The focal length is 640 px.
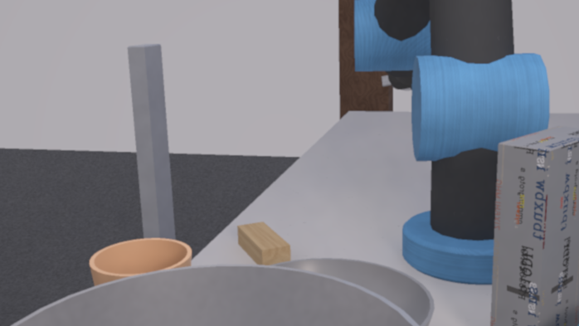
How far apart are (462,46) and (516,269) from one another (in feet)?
0.773

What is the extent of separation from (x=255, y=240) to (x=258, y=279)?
0.304 metres

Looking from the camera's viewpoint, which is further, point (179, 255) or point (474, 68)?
point (474, 68)

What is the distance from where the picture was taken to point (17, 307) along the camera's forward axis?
8.617 ft

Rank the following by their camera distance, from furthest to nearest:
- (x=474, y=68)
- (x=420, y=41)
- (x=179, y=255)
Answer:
(x=420, y=41) → (x=474, y=68) → (x=179, y=255)

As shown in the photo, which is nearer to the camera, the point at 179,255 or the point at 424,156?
the point at 179,255

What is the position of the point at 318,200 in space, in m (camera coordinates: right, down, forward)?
(0.039, 0.052, 0.882)

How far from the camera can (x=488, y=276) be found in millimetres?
596

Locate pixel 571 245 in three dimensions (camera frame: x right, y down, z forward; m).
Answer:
(0.205, 0.060, 0.467)

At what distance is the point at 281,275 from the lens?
362mm

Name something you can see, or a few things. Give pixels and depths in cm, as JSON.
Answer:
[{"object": "block", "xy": [263, 244], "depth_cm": 65.9}, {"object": "box", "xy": [544, 241], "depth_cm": 43.7}]

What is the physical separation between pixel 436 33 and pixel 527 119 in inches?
4.82

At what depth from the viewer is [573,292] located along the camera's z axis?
481 mm

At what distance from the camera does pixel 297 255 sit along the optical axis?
2.256ft

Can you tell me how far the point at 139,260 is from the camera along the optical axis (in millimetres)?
475

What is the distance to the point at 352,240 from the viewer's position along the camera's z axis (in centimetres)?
72.7

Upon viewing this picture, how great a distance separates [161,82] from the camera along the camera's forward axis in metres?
2.026

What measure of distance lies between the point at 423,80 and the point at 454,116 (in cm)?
4.4
